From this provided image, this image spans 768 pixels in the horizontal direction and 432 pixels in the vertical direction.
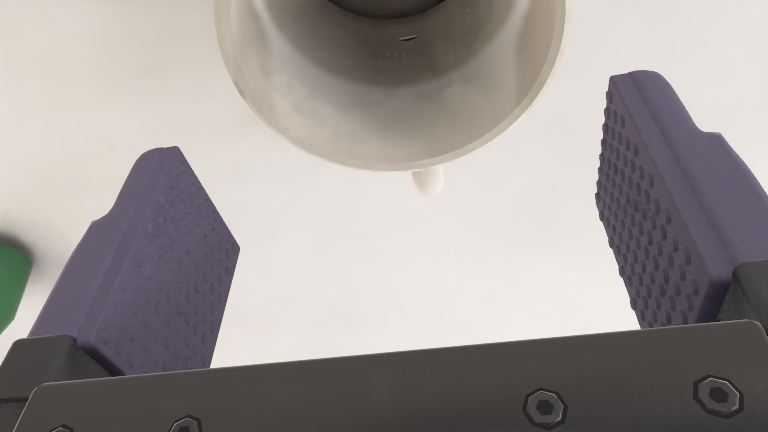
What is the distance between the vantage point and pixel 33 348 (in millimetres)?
88

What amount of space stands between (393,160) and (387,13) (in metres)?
0.088

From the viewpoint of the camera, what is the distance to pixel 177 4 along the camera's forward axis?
0.229 meters

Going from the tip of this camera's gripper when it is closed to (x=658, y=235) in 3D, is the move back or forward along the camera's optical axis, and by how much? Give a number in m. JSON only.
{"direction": "back", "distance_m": 0.040}

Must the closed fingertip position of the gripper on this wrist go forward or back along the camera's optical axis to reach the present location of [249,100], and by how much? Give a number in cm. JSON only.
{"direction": "forward", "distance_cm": 1.9}

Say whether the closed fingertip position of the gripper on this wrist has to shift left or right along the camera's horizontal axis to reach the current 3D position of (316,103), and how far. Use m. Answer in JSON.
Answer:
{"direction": "left", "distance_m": 0.025}

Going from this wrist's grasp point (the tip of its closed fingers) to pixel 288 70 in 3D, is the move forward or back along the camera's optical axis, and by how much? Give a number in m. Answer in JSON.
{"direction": "forward", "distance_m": 0.043}

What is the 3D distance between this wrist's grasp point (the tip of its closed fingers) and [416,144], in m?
0.046

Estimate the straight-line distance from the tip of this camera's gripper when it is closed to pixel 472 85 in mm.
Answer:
64

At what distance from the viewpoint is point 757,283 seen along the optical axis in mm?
71

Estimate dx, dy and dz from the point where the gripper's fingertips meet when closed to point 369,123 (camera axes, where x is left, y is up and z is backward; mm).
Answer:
(8, 21, -51)

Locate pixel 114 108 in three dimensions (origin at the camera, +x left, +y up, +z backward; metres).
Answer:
(0.133, 0.053, -0.267)

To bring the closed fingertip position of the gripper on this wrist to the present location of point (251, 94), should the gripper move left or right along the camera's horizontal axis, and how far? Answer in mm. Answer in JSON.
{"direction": "left", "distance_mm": 40}

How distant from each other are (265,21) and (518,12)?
0.078 m

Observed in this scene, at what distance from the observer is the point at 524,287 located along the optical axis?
384mm

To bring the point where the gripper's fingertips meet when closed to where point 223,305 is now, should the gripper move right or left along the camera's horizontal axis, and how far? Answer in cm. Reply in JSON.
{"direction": "left", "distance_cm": 4.3}

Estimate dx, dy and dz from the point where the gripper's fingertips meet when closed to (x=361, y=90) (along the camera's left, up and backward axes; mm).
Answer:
(11, 35, -62)

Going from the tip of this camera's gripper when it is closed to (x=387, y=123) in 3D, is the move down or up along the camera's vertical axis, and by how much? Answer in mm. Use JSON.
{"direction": "up", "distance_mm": 21}

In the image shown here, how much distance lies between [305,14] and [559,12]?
103mm

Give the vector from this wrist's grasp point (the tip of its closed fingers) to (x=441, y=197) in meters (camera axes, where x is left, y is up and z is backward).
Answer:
(-0.031, 0.001, -0.185)
